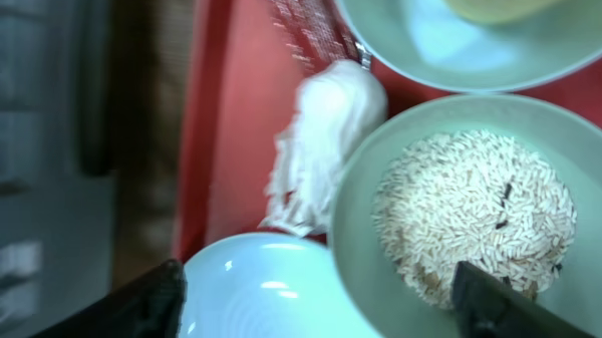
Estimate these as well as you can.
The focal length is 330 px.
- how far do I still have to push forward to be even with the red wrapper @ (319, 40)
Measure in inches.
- Around 4.6 inches to go.
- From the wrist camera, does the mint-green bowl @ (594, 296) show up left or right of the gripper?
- From what I can see, right.
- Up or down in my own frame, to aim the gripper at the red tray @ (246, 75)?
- Shift up.
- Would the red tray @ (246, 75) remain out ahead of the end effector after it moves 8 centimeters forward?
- yes
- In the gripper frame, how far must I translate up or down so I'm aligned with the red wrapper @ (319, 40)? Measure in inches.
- Shift 2.2 inches up.
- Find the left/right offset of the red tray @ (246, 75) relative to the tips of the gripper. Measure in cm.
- 4.6 centimeters left, more or less.
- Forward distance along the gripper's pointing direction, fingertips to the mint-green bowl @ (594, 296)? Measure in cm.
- Looks like 2.6 centimeters.
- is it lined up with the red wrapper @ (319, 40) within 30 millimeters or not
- no
